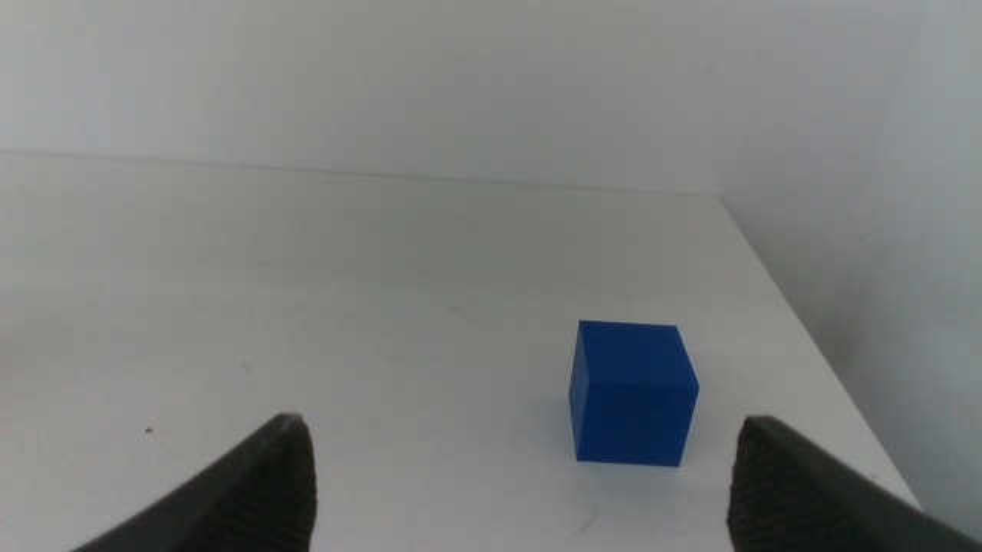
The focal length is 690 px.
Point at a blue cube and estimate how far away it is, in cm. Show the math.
Pixel: (632, 384)
Edges: (629, 463), (638, 324)
Size in pixels = sqrt((638 - 629)**2 + (463 - 324)**2) = 139 px
Real size ~ 6.9 cm
Depth = focal length * real size / size in pixels = 690 * 6.9 / 139 = 34.3 cm
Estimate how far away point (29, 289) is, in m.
0.43
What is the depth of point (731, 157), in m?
0.64
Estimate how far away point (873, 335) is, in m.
0.62
